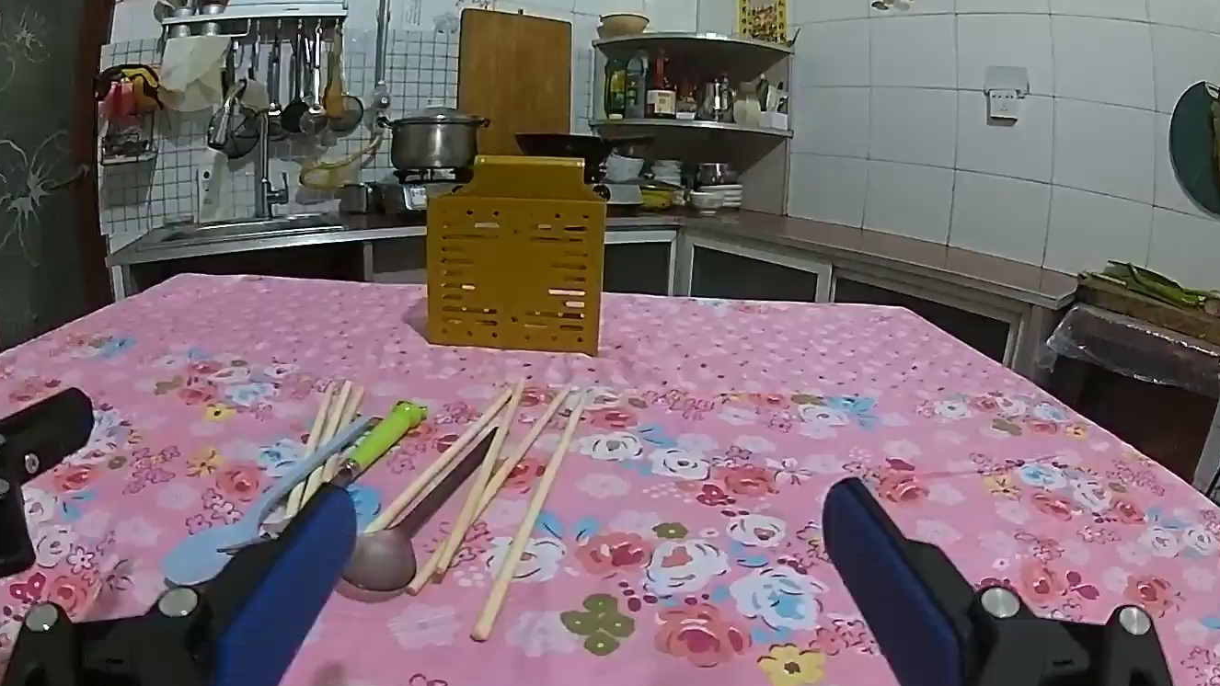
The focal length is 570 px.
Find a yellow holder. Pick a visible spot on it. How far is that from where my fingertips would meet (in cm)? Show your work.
Where the fingertips would meet: at (591, 473), depth ≈ 12.9 cm
Yellow holder: at (515, 246), depth ≈ 46.5 cm
Forward = object depth − fingertip depth = 46.5 − 12.9 = 33.6 cm
Right of the fingertips ≈ -6.0 cm
Down from the fingertips ≈ -9.5 cm
Straight-line distance = √(forward² + right² + down²) = √(33.6² + (-6.0)² + (-9.5)²) = 35.4 cm
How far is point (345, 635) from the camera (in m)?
0.169
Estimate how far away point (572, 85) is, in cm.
199.1
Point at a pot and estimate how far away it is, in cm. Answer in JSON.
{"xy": [438, 138], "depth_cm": 139.6}
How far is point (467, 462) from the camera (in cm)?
29.6
